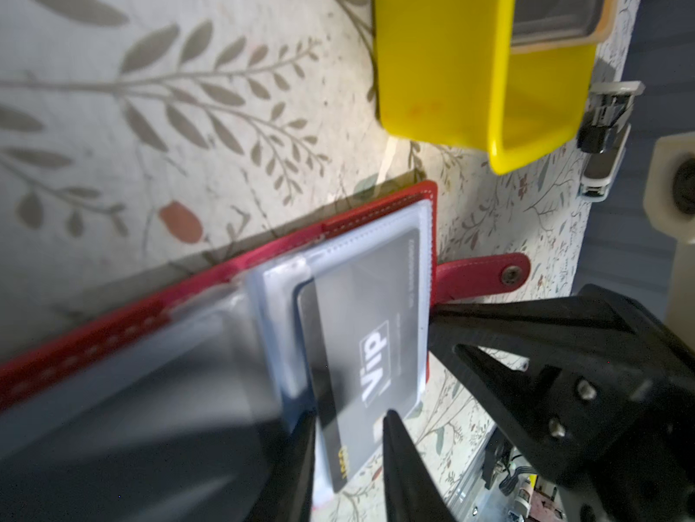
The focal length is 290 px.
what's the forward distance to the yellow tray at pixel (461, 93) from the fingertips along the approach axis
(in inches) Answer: approximately 0.6 in
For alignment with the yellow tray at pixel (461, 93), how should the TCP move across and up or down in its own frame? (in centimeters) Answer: right: 2.7 cm, up: 9.0 cm
